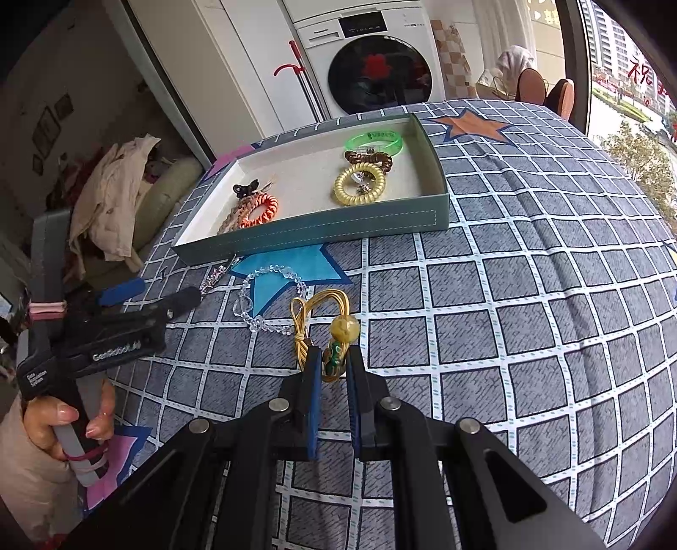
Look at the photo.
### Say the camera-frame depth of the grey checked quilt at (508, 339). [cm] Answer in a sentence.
The grey checked quilt at (508, 339) sits about 13.1 centimeters away.

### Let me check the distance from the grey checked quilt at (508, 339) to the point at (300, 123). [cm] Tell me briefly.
Somewhere around 140.3 centimeters.

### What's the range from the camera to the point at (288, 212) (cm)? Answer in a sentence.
The camera is 27.1 centimeters from the point at (288, 212).

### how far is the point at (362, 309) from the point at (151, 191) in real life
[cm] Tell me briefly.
~115.8 centimeters

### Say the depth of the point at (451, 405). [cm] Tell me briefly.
Approximately 12.3 centimeters.

